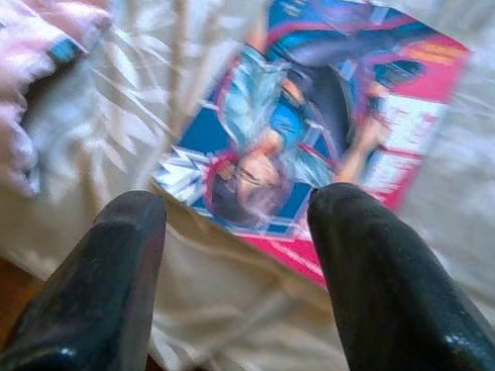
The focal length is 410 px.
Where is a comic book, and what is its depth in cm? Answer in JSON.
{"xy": [332, 92], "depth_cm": 27.9}
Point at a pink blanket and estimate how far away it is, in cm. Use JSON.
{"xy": [5, 11], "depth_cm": 25.5}
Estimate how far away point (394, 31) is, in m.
0.291
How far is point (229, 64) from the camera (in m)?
0.281
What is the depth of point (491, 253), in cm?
26.9
